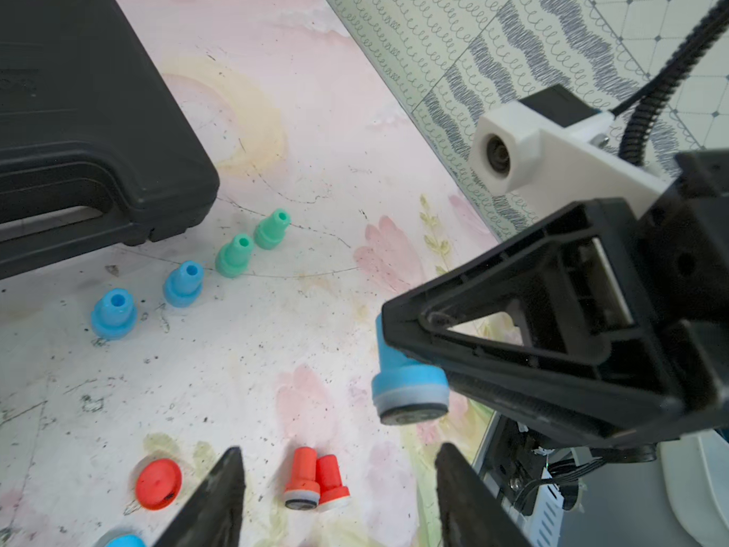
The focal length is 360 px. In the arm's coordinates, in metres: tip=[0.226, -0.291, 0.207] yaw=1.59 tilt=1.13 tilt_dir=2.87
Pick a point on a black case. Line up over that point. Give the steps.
Black case: at (11, 112)
Spot straight below the gripper: (186, 494)
Offset right in the image ~ -0.154 m
Offset up in the image ~ 0.174 m
Image right, in the arm's axes = (cos(yaw), sin(yaw)) = (cos(1.59), sin(1.59)) = (-0.019, 1.000)
Image up, in the arm's axes = (-sin(yaw), cos(yaw)) = (-1.000, -0.019)
Move = offset right * image right + offset up * image up = -0.154 * (-0.019, 1.000) + 0.174 * (-1.000, -0.019) = (-0.171, -0.157) m
Goal = tip + move = (0.226, -0.291) + (-0.171, -0.157) = (0.055, -0.448) m
Distance to move = sqrt((-0.171)**2 + (-0.157)**2) = 0.232 m
Lined up before the move (within 0.02 m)? 0.232 >= 0.02, so no
